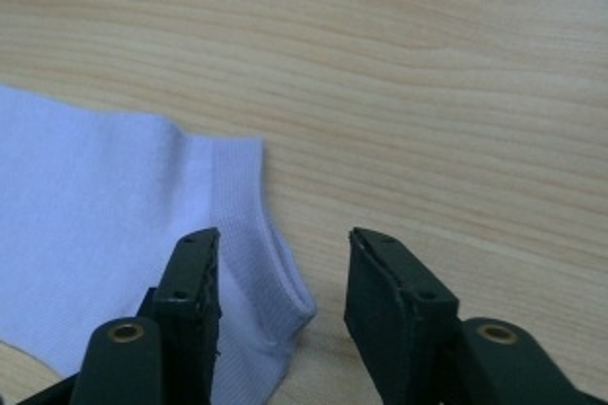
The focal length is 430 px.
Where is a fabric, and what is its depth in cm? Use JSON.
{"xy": [18, 200], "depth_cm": 13.9}
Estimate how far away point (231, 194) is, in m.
0.130
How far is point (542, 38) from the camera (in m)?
0.157
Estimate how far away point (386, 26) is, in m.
0.165
